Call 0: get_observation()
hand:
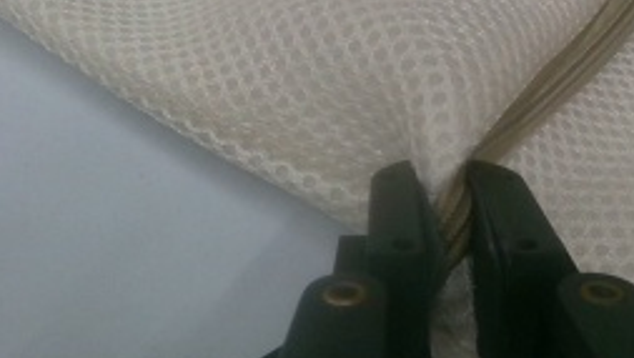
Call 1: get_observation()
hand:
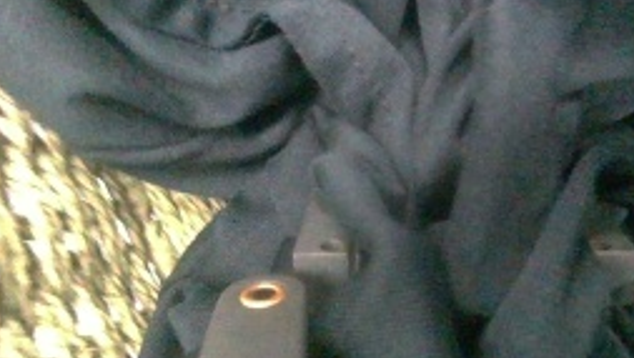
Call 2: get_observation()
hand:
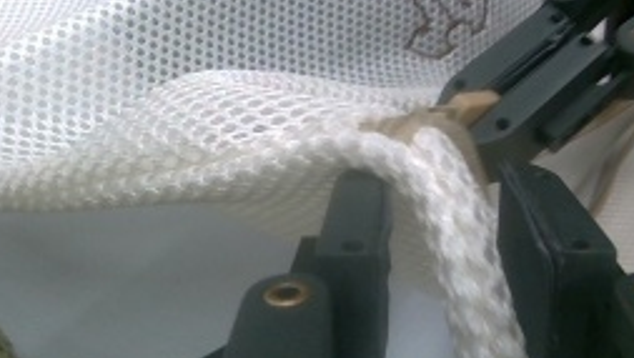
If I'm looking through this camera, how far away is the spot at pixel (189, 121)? The distance from the camera to the spot at pixel (189, 121) is 4.4 inches.
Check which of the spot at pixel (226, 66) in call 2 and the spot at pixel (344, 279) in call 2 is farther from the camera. In terms of distance to the camera, between the spot at pixel (226, 66) in call 2 and the spot at pixel (344, 279) in call 2 the larger belongs to the spot at pixel (226, 66) in call 2.
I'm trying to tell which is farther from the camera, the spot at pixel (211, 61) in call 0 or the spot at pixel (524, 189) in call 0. Of the spot at pixel (211, 61) in call 0 and the spot at pixel (524, 189) in call 0, the camera is farther from the spot at pixel (211, 61) in call 0.
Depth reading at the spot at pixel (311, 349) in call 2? The picture puts the spot at pixel (311, 349) in call 2 at a depth of 2.4 inches.
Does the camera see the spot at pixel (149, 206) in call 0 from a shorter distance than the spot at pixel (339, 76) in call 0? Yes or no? No
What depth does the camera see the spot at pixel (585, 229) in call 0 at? Seen from the camera, the spot at pixel (585, 229) in call 0 lies at a depth of 4.1 inches.
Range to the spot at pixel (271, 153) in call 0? As far as I can tell, the spot at pixel (271, 153) in call 0 is 4.7 inches from the camera.
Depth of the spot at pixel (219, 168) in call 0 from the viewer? In camera coordinates, the spot at pixel (219, 168) in call 0 has a depth of 5.2 inches.
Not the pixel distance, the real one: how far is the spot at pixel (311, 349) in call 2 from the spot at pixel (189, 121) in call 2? The straight-line distance between the spot at pixel (311, 349) in call 2 and the spot at pixel (189, 121) in call 2 is 2.5 inches.
